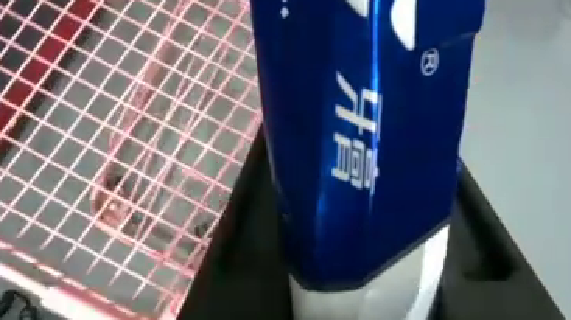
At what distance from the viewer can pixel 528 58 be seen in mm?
1133

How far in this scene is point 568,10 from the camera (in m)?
1.16

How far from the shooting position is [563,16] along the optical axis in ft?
3.78

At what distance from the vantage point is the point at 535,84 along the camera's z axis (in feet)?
3.69

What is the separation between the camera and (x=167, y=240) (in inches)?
40.13

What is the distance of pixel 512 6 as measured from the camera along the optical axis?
1153 millimetres

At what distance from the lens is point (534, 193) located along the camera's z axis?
3.557ft

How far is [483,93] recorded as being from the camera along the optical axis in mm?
1116

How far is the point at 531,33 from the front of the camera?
1.14 meters
